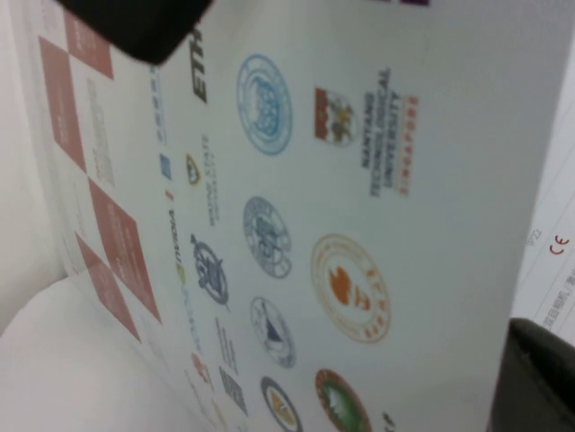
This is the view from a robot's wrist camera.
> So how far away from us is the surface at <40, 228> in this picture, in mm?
The camera is 335 mm from the surface at <40, 228>.
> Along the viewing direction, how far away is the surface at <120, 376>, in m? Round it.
I'd say 0.26 m.
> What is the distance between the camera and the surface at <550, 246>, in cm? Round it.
Roughly 17 cm from the viewpoint.
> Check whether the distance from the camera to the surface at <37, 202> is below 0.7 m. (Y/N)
Y.
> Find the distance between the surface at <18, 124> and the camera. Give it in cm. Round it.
Maybe 30 cm.
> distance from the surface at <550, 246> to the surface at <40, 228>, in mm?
Roughly 287 mm in a straight line.
